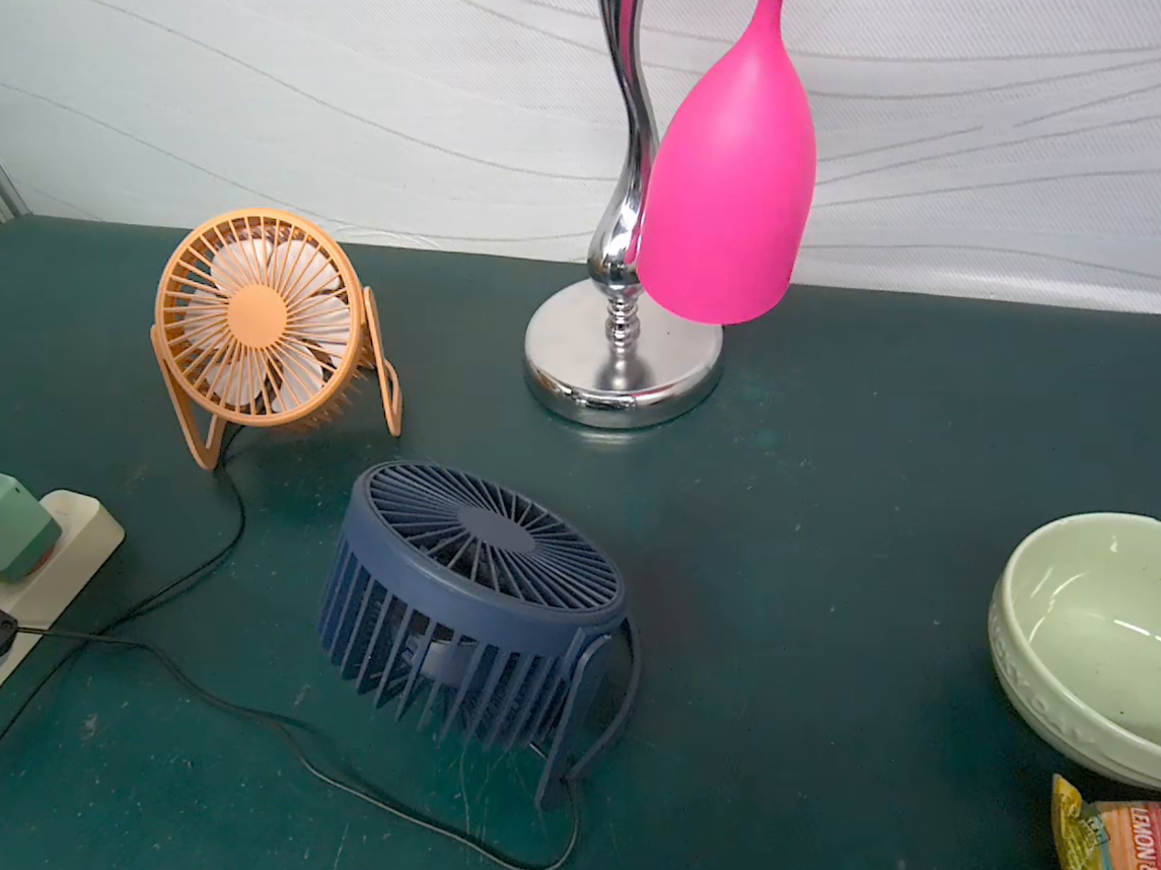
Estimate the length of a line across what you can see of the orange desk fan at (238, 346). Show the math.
True size: about 13.8 cm
Edge pixels: (161, 369), (376, 306)
Size in pixels = sqrt((376 - 161)^2 + (369 - 306)^2) = 224 px
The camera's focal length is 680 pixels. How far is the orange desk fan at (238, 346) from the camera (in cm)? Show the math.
Distance from the camera = focal length * true size / size in pixels = 680 * 13.8 / 224 = 41.9 cm
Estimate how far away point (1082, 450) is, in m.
0.427
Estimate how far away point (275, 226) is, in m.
0.426
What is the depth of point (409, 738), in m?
0.352
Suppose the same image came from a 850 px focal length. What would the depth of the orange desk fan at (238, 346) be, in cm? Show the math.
Distance from the camera = focal length * true size / size in pixels = 850 * 13.8 / 224 = 52.4 cm
